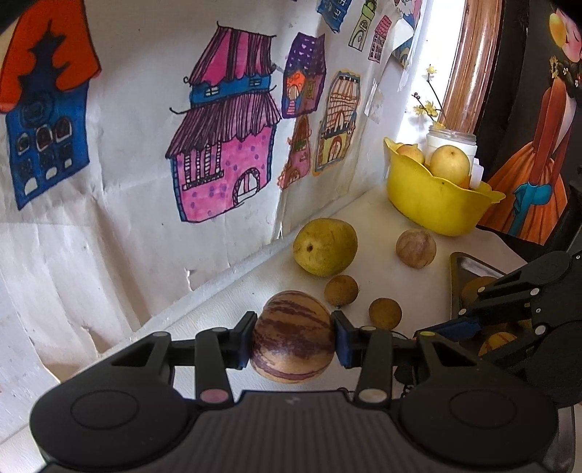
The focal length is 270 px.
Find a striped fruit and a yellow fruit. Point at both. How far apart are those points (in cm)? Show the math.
Striped fruit: pixel (294, 342), depth: about 11.6 cm
Yellow fruit: pixel (326, 245), depth: about 22.3 cm
Gap in the image plane: about 5.3 cm
Depth gap = 22.3 - 11.6 = 10.7 cm
Total distance = sqrt(gap in the image plane^2 + depth gap^2) = sqrt(5.3^2 + 10.7^2) = 11.9 cm
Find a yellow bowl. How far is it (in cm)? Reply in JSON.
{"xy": [443, 207], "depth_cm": 33.1}
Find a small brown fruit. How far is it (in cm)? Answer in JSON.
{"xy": [415, 245], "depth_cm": 28.7}
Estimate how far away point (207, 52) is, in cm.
9.6
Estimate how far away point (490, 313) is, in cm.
15.3
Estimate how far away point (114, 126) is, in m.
0.083
